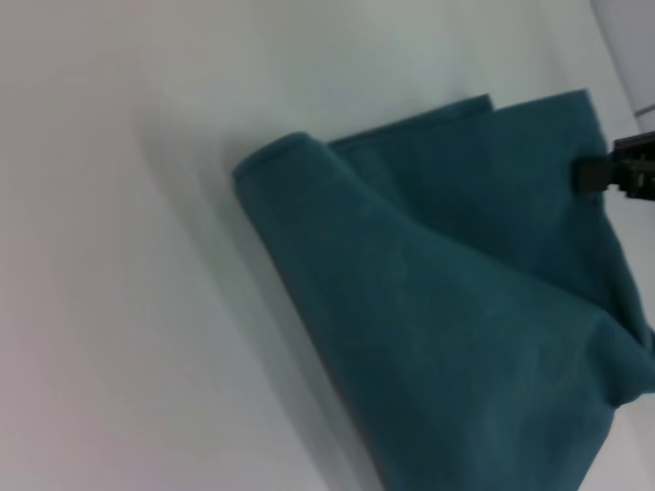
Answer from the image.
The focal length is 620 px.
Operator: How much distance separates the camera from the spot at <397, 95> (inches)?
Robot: In this image, the depth of the spot at <397, 95> is roughly 15.3in.
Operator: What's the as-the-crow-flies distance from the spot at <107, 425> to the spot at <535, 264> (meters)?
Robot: Measured point to point, the spot at <107, 425> and the spot at <535, 264> are 0.276m apart.
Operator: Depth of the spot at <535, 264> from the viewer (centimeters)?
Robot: In this image, the depth of the spot at <535, 264> is roughly 38.4cm.
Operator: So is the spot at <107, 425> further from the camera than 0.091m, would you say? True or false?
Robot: true
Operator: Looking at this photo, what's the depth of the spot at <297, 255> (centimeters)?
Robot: The z-distance from the camera to the spot at <297, 255> is 27.0cm.
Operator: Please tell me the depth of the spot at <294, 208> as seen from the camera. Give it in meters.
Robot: The range from the camera to the spot at <294, 208> is 0.268m.
